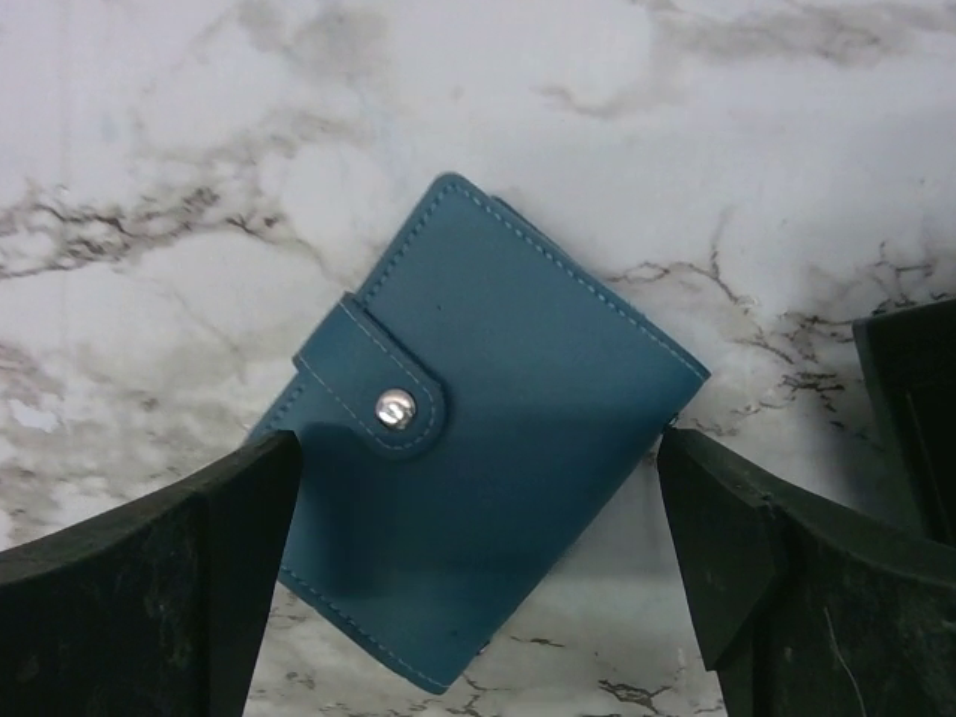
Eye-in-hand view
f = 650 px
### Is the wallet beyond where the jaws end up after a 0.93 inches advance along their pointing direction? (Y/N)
N

